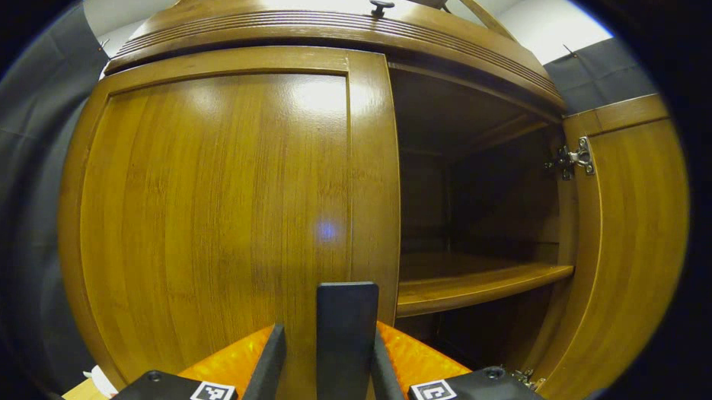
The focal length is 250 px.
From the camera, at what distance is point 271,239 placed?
0.13 m

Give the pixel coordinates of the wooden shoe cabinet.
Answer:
(324, 21)

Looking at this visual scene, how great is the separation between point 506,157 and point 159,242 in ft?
1.56

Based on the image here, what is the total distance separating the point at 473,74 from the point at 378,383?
284mm

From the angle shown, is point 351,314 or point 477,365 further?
point 477,365

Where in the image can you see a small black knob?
(381, 7)

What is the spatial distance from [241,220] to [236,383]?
10.1 cm

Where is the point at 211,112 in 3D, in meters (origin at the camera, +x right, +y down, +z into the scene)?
(-0.093, -0.068, 0.132)

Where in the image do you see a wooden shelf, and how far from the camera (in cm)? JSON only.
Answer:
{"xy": [483, 284], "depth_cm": 20.1}

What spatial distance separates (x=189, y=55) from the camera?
13.1cm

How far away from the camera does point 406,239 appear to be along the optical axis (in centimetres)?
53.1

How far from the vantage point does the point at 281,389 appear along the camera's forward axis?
4.50 inches

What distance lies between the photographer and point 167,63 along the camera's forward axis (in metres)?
0.12

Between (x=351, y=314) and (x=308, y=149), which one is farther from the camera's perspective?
(x=308, y=149)

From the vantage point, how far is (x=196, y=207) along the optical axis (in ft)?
0.41

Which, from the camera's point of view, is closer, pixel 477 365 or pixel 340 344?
pixel 340 344

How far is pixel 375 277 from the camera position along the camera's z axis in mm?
142

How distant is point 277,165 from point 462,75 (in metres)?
0.20

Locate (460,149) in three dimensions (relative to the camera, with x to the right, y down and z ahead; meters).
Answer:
(0.220, -0.121, 0.468)

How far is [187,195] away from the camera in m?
0.12
